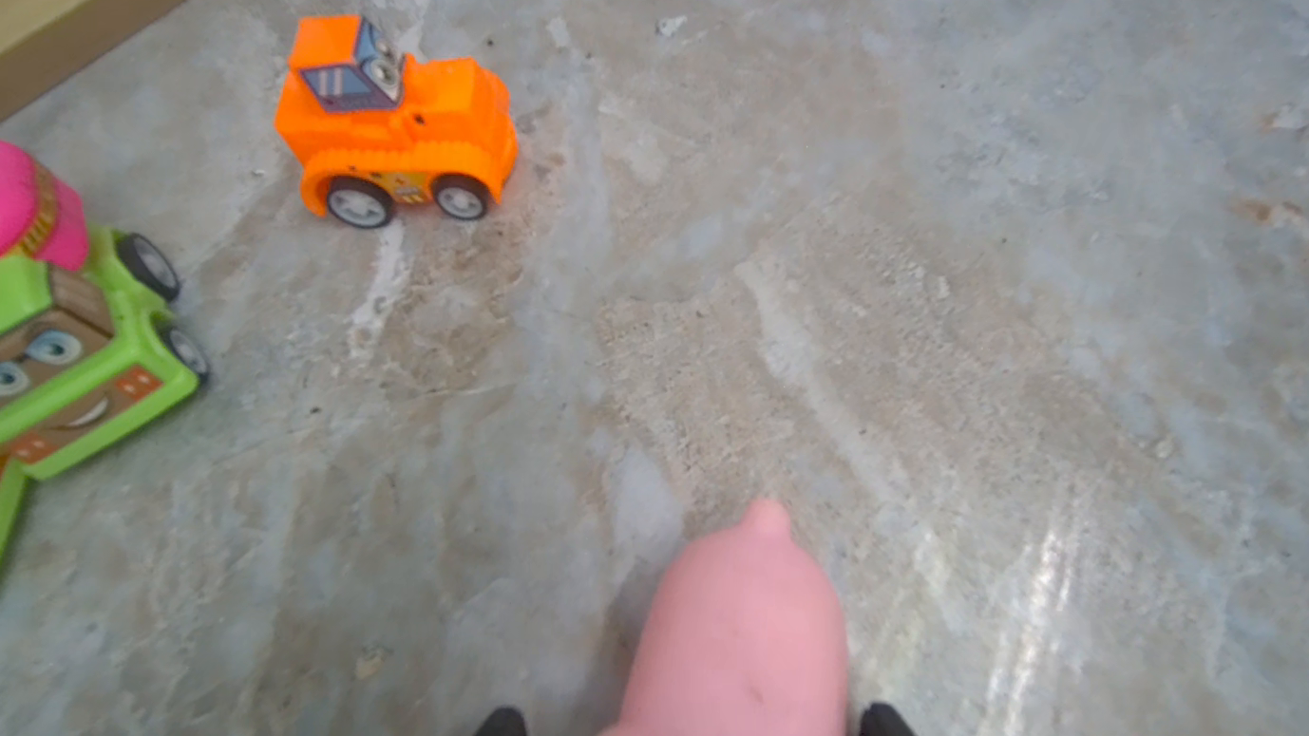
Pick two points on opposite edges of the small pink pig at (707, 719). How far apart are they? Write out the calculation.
Actual span ≈ 3.2 cm
Edge pixels: (602, 732), (846, 702)
Span in pixels = √((846 − 602)² + (732 − 702)²) = 246 px
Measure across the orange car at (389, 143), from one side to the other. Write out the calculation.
Actual span ≈ 3.6 cm
Edge pixels: (362, 228), (417, 61)
Span in pixels = √((417 − 362)² + (228 − 61)²) = 176 px
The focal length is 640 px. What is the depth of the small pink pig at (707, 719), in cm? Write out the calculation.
Depth = focal length × actual span / span in pixels = 640 × 3.2 / 246 = 8.3 cm
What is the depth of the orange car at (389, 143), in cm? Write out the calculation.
Depth = focal length × actual span / span in pixels = 640 × 3.6 / 176 = 13.1 cm
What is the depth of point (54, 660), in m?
0.107
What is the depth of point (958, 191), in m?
0.147
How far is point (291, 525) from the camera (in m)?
0.116
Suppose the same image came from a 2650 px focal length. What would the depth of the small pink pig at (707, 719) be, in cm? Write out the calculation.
Depth = focal length × actual span / span in pixels = 2650 × 3.2 / 246 = 34.5 cm
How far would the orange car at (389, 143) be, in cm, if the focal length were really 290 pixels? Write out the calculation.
Depth = focal length × actual span / span in pixels = 290 × 3.6 / 176 = 5.9 cm
